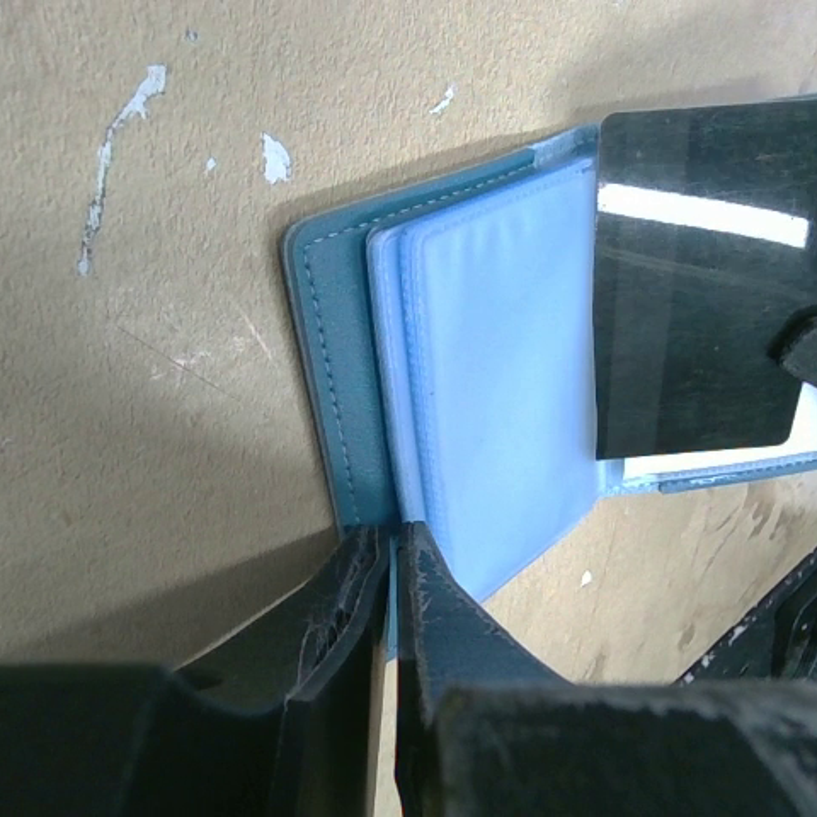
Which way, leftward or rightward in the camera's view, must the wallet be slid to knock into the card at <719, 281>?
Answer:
rightward
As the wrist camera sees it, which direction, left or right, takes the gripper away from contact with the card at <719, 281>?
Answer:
left
